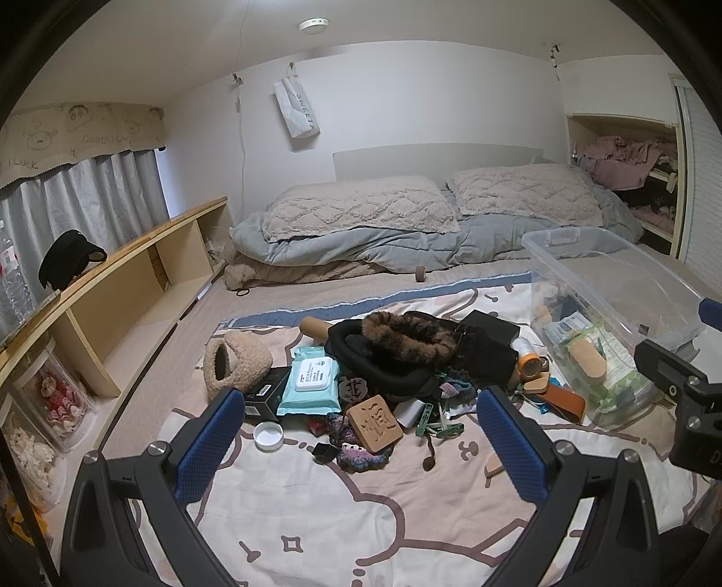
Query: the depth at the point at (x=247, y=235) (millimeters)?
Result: 855 millimeters
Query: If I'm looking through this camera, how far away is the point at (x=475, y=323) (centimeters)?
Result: 51.9 centimeters
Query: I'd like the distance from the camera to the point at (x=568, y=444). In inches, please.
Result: 2.4 inches
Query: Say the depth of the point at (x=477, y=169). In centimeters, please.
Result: 102.8 centimeters
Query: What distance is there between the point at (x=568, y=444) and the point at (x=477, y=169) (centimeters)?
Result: 125.6 centimeters
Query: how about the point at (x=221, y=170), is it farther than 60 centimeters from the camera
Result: Yes
